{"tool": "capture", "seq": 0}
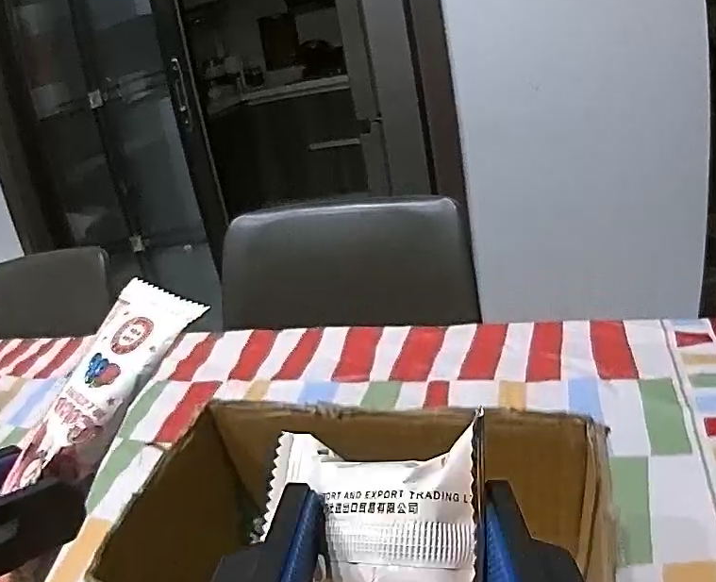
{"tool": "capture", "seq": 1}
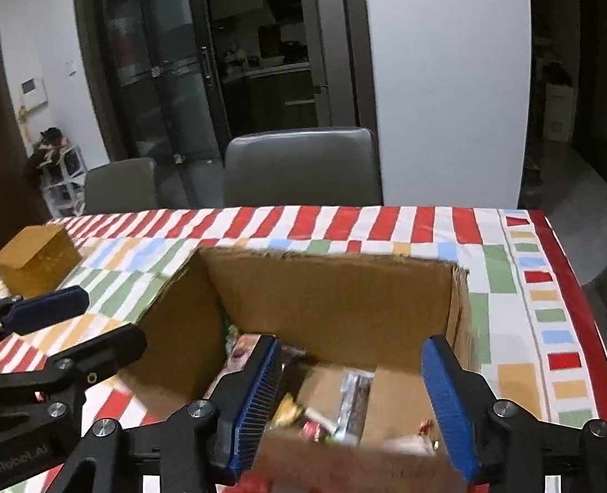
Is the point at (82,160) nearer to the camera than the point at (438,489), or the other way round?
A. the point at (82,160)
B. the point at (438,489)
B
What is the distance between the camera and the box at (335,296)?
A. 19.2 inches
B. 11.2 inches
B
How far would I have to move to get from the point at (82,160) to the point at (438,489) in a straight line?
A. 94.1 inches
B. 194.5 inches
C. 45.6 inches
A
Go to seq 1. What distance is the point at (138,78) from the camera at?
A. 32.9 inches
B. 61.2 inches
B
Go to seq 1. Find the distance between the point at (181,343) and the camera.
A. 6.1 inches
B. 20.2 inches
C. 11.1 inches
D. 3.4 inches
C
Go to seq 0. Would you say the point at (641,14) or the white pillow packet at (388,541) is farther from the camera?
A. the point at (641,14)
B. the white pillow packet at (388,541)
A
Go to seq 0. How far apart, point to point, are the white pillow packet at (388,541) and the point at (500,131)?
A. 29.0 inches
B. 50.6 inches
B
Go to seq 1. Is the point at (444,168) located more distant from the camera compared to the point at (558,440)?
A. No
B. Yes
B
